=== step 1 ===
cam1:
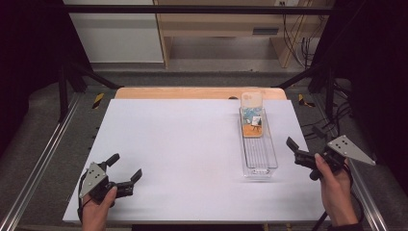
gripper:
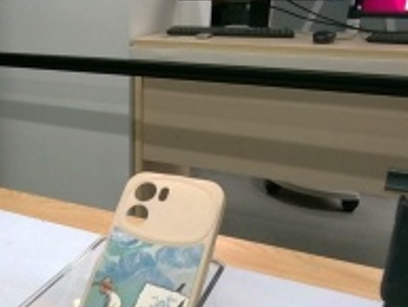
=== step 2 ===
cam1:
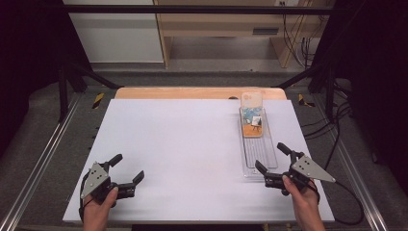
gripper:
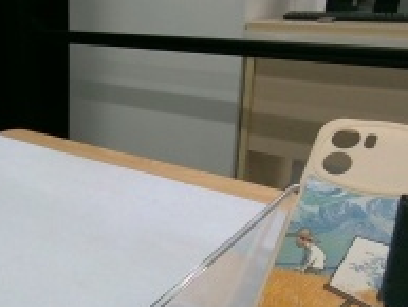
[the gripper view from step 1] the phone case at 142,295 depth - 0.31 metres
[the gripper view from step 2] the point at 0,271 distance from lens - 0.33 metres
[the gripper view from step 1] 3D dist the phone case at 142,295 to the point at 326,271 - 0.25 metres
